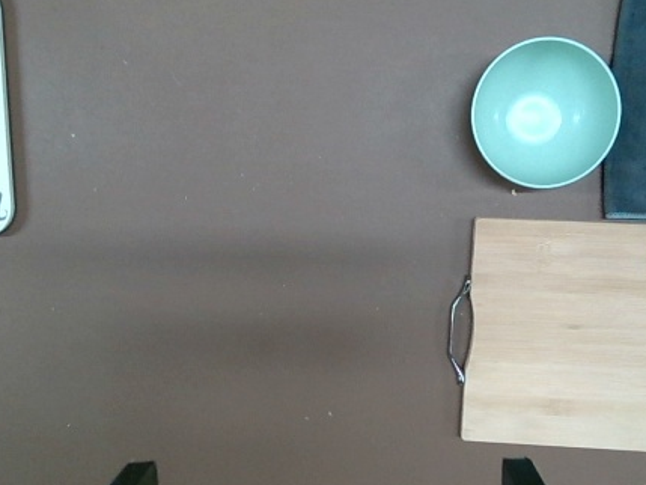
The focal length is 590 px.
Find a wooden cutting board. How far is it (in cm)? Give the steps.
Location: (586, 351)
Edges: (626, 450), (640, 223)
Apparent span = √((640 - 626)² + (450 - 223)²) = 227 px
True span ≈ 23.8 cm
Distance = focal length × true span / apparent span = 590 × 23.8 / 227 = 61.9 cm
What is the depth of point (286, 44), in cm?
57.8
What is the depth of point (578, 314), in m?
0.59
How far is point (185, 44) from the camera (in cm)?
58.4
